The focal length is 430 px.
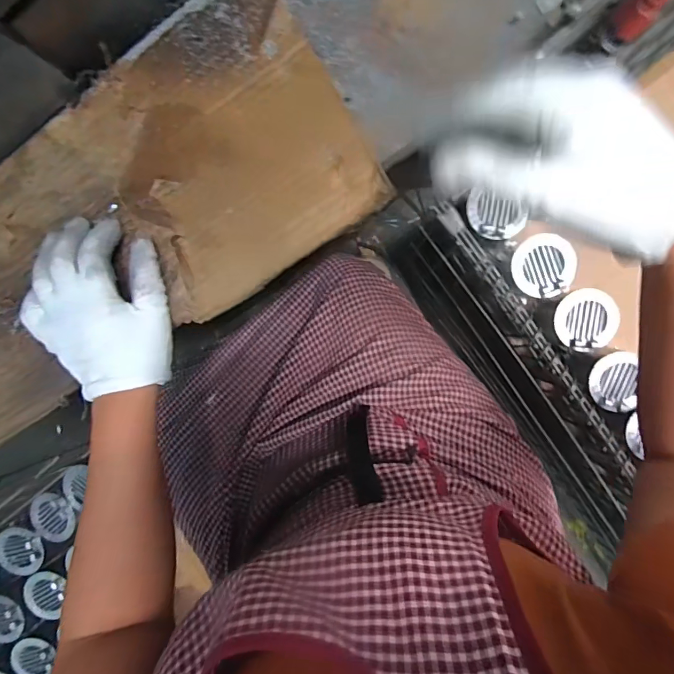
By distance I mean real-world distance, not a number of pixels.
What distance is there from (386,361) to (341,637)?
1.069 ft

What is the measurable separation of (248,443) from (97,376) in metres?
0.20

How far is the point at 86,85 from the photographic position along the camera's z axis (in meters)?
0.41

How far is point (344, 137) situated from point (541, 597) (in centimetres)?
34.6

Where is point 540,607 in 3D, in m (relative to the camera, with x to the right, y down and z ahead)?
(0.097, 0.129, 0.183)

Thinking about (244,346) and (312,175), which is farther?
(244,346)

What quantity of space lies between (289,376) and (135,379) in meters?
0.21

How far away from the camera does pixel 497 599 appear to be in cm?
19.5

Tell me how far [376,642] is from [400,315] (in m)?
0.39

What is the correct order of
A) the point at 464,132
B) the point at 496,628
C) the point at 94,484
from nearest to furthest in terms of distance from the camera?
the point at 496,628
the point at 464,132
the point at 94,484

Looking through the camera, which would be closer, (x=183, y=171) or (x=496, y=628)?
(x=496, y=628)

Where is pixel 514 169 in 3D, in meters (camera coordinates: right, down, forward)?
(0.088, -0.081, 0.214)

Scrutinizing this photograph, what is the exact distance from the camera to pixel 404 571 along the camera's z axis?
222mm

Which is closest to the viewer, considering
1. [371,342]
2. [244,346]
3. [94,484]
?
[94,484]

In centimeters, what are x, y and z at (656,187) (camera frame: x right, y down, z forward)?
(15.8, -7.3, 20.7)

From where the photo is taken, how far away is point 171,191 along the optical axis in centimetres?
38.6

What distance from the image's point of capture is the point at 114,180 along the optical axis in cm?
39.3

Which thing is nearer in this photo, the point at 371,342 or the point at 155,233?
the point at 155,233

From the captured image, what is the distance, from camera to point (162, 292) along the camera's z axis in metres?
0.38

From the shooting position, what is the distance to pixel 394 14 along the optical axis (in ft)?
1.21

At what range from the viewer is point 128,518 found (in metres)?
0.35

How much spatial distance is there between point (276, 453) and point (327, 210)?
0.30 metres

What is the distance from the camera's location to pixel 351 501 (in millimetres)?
380
